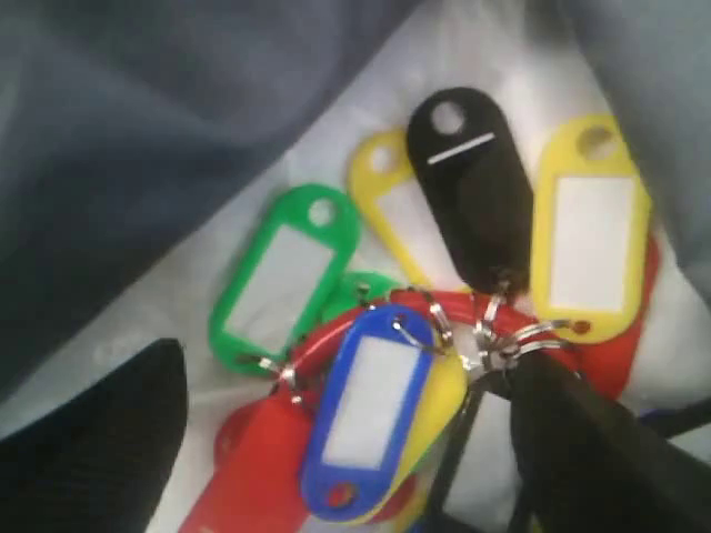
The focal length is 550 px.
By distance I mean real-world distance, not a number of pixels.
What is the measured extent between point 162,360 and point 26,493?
3.9cm

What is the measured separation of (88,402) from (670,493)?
0.08m

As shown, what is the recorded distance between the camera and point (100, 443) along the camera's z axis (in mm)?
78

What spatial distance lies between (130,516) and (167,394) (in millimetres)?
20

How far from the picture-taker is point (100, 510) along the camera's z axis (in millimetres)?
72

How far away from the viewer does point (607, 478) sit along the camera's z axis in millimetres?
75

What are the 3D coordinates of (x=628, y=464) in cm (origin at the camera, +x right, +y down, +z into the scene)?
(3.8, 3.1, 7.6)

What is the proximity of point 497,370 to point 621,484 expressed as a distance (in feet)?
0.15

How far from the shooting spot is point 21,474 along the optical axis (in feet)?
0.22

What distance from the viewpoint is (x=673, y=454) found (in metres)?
0.08

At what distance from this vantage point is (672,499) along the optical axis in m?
0.07

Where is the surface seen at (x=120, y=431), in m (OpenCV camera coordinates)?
(-0.035, 0.028, 0.082)

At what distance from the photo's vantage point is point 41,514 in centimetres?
6.0

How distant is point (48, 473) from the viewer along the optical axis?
2.70 inches

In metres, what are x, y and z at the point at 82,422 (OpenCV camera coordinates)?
(-0.040, 0.026, 0.081)

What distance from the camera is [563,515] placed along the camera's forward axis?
0.284ft
